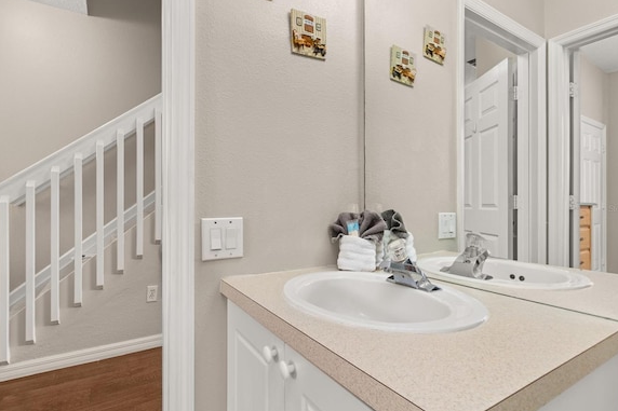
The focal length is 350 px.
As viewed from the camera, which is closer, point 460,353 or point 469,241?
point 460,353

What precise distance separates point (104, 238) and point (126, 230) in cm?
15

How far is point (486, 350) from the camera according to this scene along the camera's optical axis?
0.51m

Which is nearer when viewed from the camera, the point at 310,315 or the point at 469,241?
the point at 310,315

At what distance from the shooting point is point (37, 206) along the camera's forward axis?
8.46 feet

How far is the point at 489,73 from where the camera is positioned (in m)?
0.92

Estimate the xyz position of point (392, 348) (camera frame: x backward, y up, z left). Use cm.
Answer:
(-52, -22, -12)

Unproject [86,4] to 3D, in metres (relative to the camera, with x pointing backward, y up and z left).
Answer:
(-2.74, 1.60, 1.77)

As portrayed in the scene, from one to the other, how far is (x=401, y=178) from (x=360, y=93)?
0.34m

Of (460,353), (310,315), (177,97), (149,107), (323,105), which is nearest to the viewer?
(460,353)

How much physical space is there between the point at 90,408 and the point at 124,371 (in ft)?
1.21

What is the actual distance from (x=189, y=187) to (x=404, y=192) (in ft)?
2.32

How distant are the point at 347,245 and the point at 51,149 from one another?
2.78 metres

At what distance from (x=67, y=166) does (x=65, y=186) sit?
1.67 feet

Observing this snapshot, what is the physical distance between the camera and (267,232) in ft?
3.45

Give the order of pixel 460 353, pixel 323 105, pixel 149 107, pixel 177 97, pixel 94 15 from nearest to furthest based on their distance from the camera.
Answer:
pixel 460 353 < pixel 177 97 < pixel 323 105 < pixel 149 107 < pixel 94 15

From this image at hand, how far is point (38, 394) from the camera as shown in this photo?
178cm

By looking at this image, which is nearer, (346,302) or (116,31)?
(346,302)

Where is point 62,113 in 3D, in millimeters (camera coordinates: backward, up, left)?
(-2747, 736, 1983)

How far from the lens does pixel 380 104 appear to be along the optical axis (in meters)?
1.23

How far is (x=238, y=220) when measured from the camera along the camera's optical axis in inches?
39.3

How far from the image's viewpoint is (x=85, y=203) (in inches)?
106

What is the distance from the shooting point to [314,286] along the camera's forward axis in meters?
0.96
